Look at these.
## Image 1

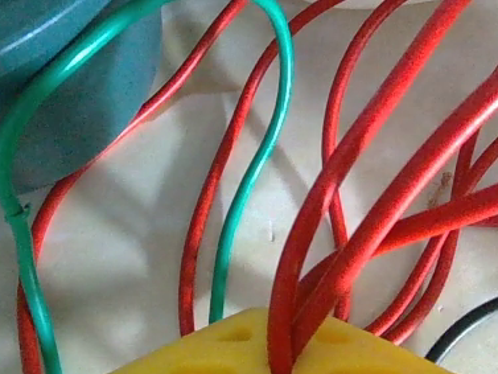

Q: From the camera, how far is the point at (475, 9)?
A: 14.8 cm
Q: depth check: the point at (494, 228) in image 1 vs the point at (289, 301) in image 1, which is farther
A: the point at (494, 228) in image 1
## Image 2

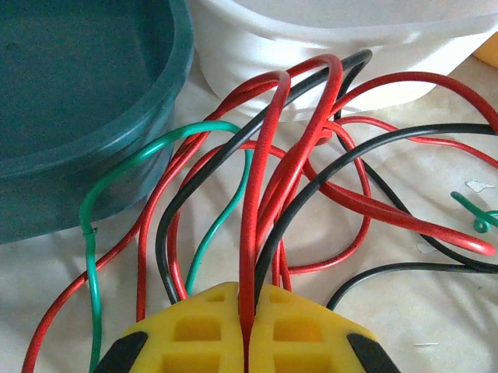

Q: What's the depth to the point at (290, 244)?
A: 13.6 cm
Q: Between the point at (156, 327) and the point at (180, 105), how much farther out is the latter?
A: 9.5 cm
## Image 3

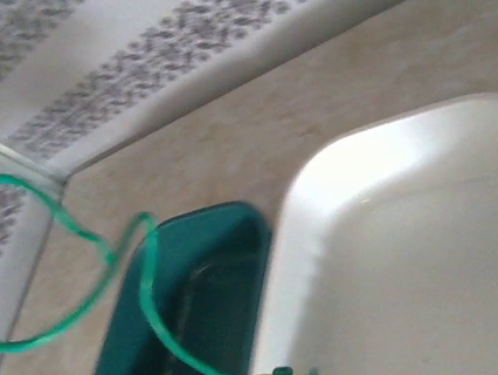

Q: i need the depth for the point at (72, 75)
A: 62.4 cm
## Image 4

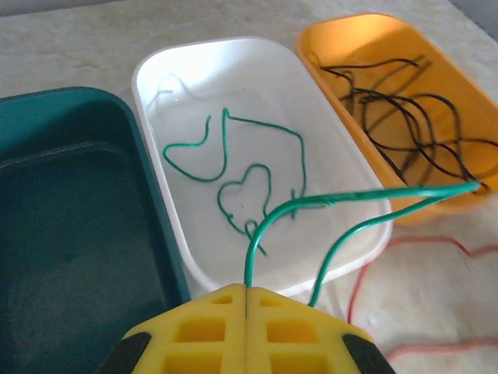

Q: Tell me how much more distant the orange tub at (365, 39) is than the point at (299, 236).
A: 9.6 cm
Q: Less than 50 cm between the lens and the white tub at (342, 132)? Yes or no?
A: yes
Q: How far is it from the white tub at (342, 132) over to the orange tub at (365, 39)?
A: 19.0 cm
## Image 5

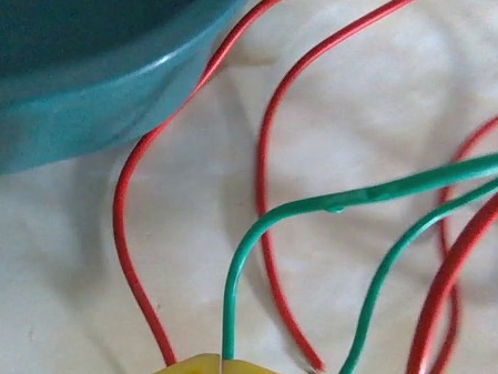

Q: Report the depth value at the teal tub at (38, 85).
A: 6.5 cm
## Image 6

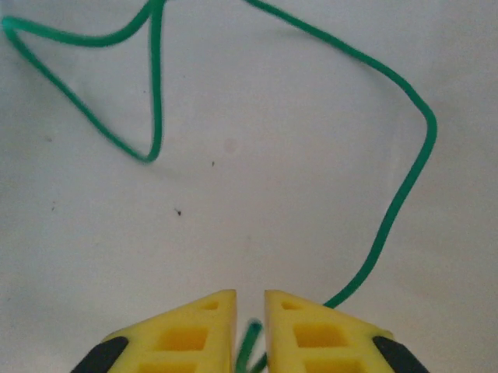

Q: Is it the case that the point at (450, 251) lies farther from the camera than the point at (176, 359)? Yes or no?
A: yes
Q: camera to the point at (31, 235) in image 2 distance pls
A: 11.2 cm
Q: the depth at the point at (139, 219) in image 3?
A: 54.7 cm
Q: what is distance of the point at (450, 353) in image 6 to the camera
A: 11.9 cm
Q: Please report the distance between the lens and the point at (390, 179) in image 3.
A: 31.6 cm
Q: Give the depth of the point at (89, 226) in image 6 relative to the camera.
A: 11.6 cm
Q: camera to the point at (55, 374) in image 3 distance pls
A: 52.6 cm
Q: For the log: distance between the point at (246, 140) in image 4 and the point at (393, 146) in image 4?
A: 16.7 cm
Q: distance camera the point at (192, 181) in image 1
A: 12.7 cm
